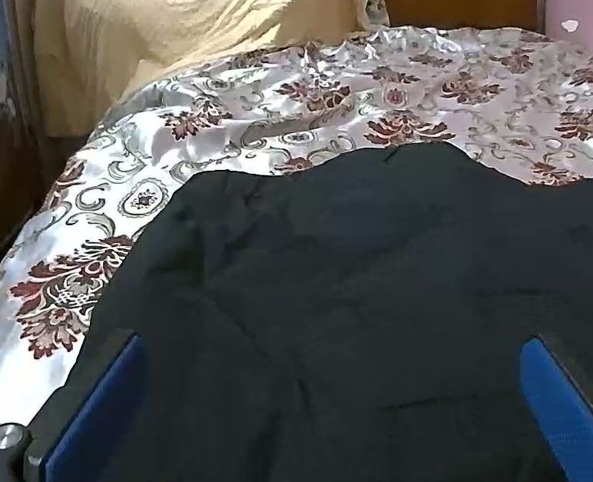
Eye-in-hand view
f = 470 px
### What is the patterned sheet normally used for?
It is normally used to cover a bed or mattress.

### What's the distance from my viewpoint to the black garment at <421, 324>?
The depth at the black garment at <421, 324> is 256 mm.

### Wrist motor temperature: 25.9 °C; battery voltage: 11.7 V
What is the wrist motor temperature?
The wrist motor temperature is 25.9 °C.

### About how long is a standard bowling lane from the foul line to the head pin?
It is about 18.3 metres, or 60 feet, long.

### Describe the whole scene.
A large piece of black fabric lies spread out over a white sheet with a dark red and grey floral pattern. A pale yellow cloth hangs or rests in the background. Parts of the gripper show at the lower left and lower right.

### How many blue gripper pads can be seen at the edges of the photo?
There are two blue gripper pads.

